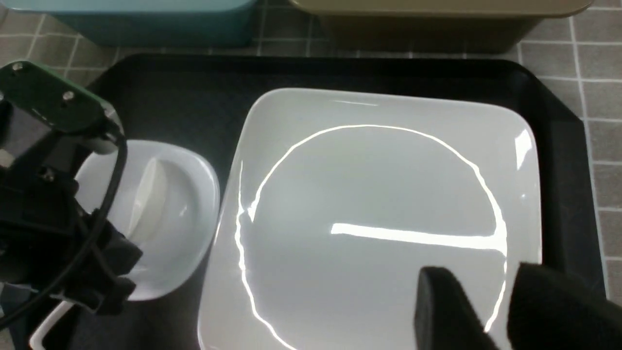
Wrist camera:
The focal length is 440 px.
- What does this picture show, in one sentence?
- It shows a shiny white square plate and a small white dish on a black tray, with dark gripper parts in view and two coloured containers behind.
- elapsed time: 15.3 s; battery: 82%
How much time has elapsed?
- 15.3 s
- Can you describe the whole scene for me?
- A glossy white square plate and a smaller white dish holding a white utensil sit on a black tray. A teal container and a brownish one stand behind the tray, on a grey surface with a grid of pale lines. Dark mechanical parts reach in from the left and the bottom of the view.
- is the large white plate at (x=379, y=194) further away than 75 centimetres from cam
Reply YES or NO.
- NO
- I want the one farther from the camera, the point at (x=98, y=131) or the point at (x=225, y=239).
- The more distant is the point at (x=225, y=239).
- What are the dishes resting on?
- A black tray
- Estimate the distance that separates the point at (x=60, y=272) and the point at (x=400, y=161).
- It's about 24.9 centimetres.
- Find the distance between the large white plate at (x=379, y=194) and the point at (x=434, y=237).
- 5.4 centimetres or so.
